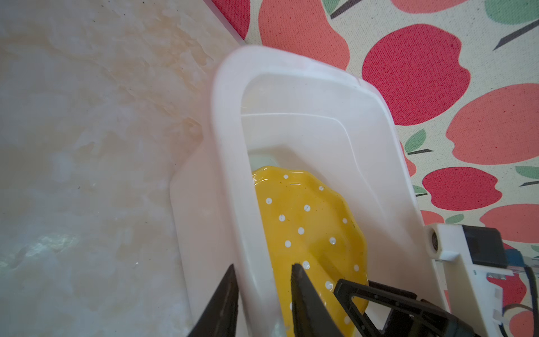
Determine the left-right offset of the white plastic bin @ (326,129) from the fingertips.
Options: 72 mm right | 72 mm left
72 mm right
How much further along its pointing direction must the tool tip go to reach the level of the white plastic bin?
Options: 252 mm | 155 mm | 95 mm
155 mm
